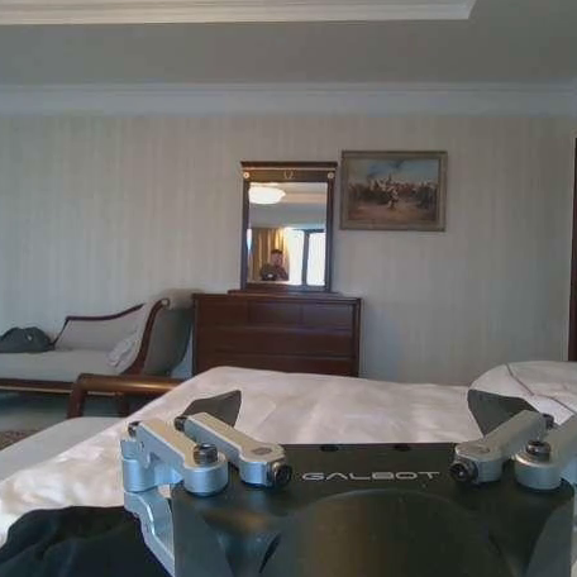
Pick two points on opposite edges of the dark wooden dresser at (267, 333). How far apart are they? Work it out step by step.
Physical size ≈ 108.2 cm
Edge pixels: (192, 333), (358, 334)
Apparent size = √((358 - 192)² + (334 - 333)²) = 166 px
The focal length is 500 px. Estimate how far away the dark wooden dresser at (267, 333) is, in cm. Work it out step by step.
Distance = focal length × physical size / apparent size = 500 × 108.2 / 166 = 325.9 cm
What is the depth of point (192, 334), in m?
3.281
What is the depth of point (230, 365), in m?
3.246
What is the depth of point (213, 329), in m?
3.257
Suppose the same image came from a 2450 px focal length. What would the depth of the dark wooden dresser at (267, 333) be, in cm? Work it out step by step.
Distance = focal length × physical size / apparent size = 2450 × 108.2 / 166 = 1596.9 cm
